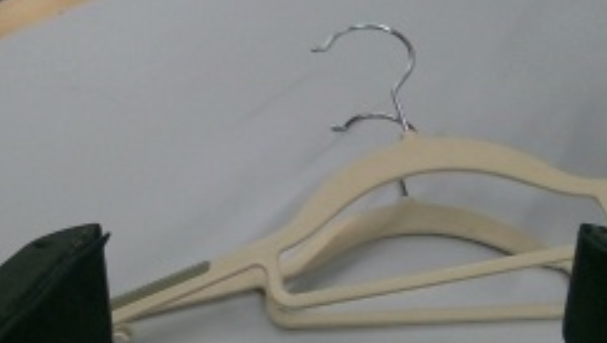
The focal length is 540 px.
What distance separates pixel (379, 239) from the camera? Approximately 11.0in
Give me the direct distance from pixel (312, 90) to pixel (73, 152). Approximately 6.2in
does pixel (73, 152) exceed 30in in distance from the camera No
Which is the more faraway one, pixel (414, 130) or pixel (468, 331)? Pixel (414, 130)
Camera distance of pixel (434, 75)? Approximately 15.2in
